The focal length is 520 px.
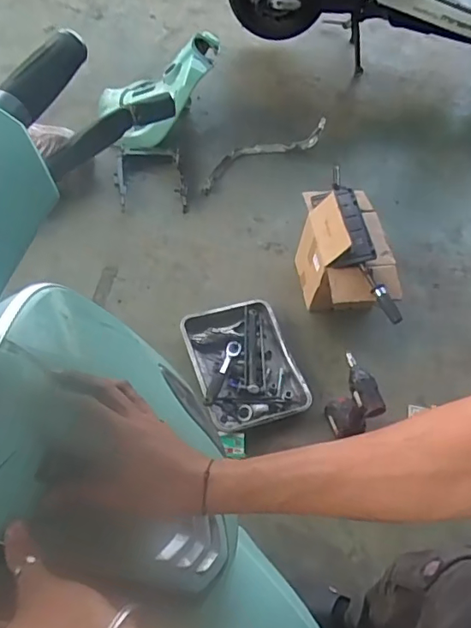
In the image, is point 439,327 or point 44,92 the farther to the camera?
point 439,327

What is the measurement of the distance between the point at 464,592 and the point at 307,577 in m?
0.700

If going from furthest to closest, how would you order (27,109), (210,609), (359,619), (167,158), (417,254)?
(167,158), (417,254), (359,619), (210,609), (27,109)

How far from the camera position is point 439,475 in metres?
0.370

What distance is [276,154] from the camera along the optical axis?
233.4 cm

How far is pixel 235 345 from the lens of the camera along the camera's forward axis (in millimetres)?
1635

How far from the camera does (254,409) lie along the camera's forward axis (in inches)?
59.64

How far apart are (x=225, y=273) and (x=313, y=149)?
0.871 m

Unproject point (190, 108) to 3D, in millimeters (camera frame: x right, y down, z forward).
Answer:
(-215, -984, 2492)

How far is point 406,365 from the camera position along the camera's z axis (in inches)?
67.75

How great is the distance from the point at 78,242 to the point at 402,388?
1.215 metres

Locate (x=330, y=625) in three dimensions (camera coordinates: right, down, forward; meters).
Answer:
(0.216, 0.707, 1.178)

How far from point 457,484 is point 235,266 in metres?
1.541

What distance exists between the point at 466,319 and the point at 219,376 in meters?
0.895

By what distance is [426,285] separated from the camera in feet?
6.172

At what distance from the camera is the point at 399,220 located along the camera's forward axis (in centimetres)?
206.0

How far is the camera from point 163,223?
6.690 feet

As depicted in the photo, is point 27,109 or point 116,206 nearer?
point 27,109

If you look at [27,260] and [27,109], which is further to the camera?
[27,260]

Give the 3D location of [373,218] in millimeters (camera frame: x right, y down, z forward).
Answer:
(462, -318, 1743)

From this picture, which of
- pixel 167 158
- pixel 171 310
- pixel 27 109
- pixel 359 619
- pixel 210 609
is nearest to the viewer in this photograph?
pixel 27 109

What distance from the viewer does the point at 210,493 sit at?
416mm

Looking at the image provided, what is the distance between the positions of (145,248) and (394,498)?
162.8 centimetres
